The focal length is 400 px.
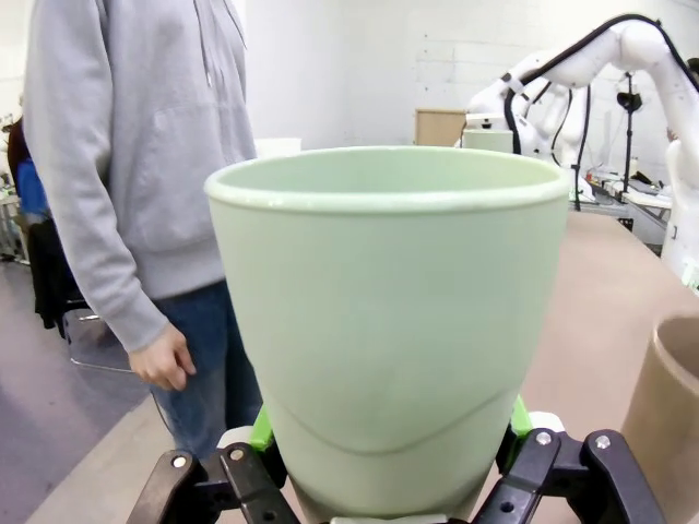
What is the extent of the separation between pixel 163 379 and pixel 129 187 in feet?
0.94

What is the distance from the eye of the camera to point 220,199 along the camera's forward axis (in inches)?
2.45

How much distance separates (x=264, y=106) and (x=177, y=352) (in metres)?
1.88

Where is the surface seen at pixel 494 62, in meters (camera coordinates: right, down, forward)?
(1.326, -1.911, 3.169)

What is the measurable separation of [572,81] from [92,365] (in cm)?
237.0

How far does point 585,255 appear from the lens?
0.67 metres

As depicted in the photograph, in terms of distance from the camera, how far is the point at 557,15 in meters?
2.80

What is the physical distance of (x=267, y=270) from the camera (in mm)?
62

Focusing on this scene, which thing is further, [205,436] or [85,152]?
[205,436]

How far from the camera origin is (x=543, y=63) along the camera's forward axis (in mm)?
688

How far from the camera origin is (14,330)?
2.06 metres

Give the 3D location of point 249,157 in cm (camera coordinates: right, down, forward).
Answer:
(-17.3, -19.1, 64.8)

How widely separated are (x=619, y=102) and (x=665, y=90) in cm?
159.3

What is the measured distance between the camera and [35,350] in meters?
1.87

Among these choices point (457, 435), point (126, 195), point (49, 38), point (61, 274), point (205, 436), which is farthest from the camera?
point (61, 274)

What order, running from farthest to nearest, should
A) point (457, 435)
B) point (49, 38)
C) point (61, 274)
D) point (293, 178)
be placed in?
point (61, 274), point (49, 38), point (293, 178), point (457, 435)

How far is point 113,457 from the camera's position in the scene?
1250 millimetres

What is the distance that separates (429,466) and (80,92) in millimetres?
529

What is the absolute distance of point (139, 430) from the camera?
140.8cm

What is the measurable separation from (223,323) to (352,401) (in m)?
0.64

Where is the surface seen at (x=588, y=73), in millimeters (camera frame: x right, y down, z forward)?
(496, -409, 653)

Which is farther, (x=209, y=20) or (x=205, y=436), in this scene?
(x=205, y=436)

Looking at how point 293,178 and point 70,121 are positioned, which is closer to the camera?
point 293,178
